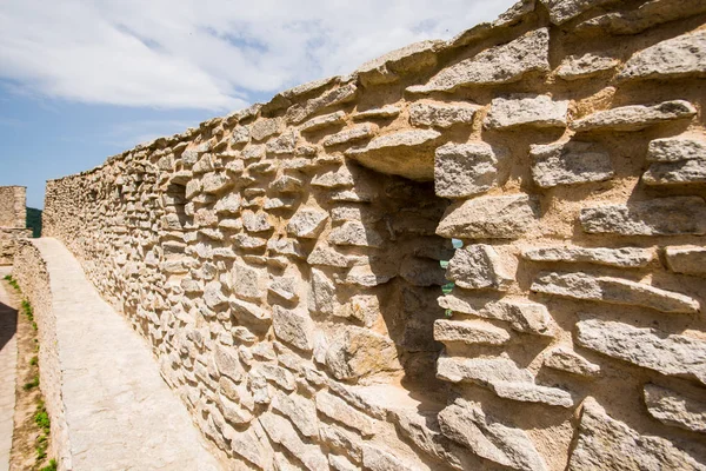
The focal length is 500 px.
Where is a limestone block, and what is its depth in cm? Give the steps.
Position in the image: (613, 291)
Endpoints: (534, 280), (699, 306)
Apparent span = √((699 - 534)² + (306 - 280)²) = 167 px
Physical span ≈ 38.0 cm
Distance = focal length × physical span / apparent span = 500 × 38.0 / 167 = 113.8 cm
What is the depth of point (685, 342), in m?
1.042
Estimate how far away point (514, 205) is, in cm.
130.9
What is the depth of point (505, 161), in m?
1.350
